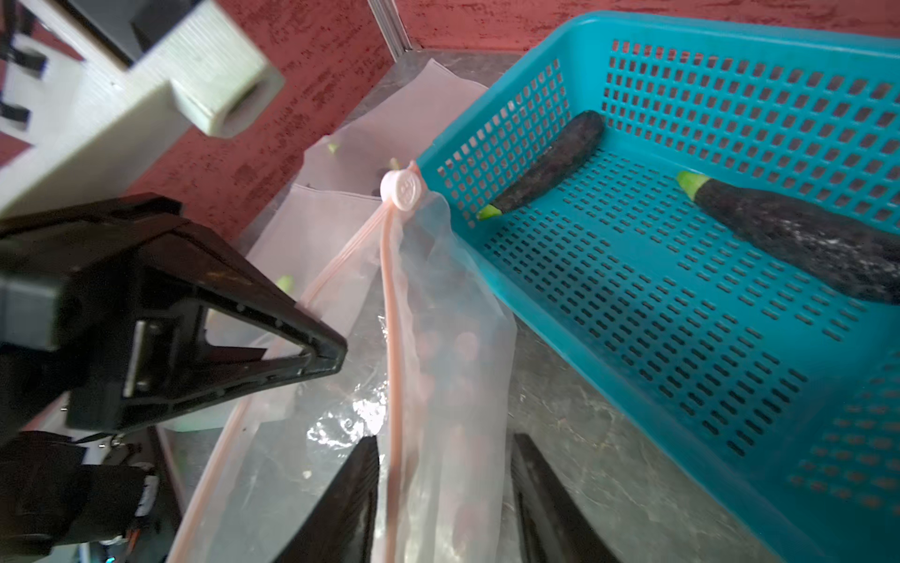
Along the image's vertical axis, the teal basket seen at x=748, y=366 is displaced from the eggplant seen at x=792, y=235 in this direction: down.
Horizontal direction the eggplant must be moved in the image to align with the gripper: left.
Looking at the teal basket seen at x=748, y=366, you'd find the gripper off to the left in this shot.
